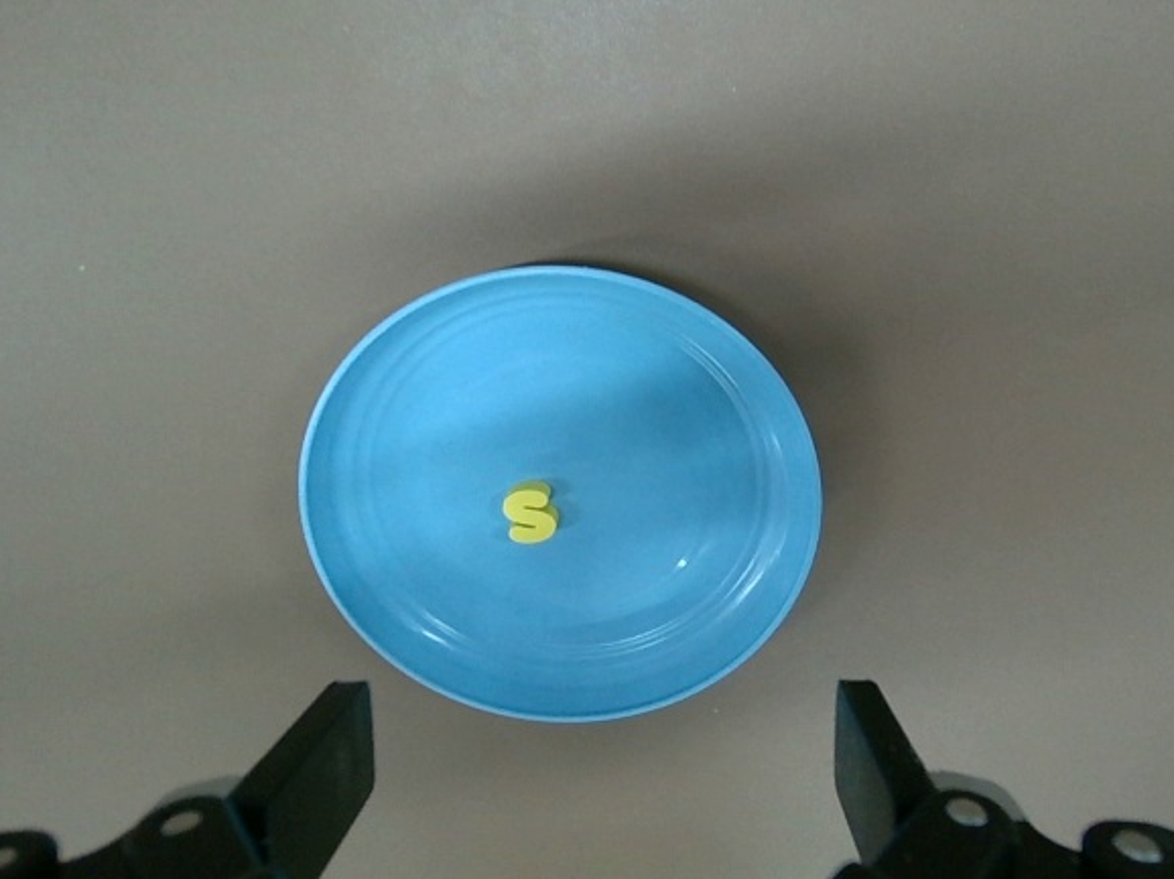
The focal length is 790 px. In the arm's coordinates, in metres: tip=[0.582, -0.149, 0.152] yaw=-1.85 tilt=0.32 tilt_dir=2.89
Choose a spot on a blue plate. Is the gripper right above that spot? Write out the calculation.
Blue plate: pixel (594, 382)
Spot straight below the gripper: (624, 408)
Offset right in the picture ≈ -0.012 m
Offset up in the picture ≈ 0.011 m
Picture right, in the arm's axes = (cos(yaw), sin(yaw)) = (cos(-1.85), sin(-1.85)) = (-0.276, -0.961)
Picture up, in the arm's axes = (-sin(yaw), cos(yaw)) = (0.961, -0.276)
Move = offset right · picture right + offset up · picture up = -0.012 · (-0.276, -0.961) + 0.011 · (0.961, -0.276) = (0.014, 0.008) m
Target = tip + move = (0.582, -0.149) + (0.014, 0.008) = (0.596, -0.141) m
Distance to move = √(0.014² + 0.008²) = 0.016 m
Lined up (within 0.02 m)? 0.016 < 0.02, so yes
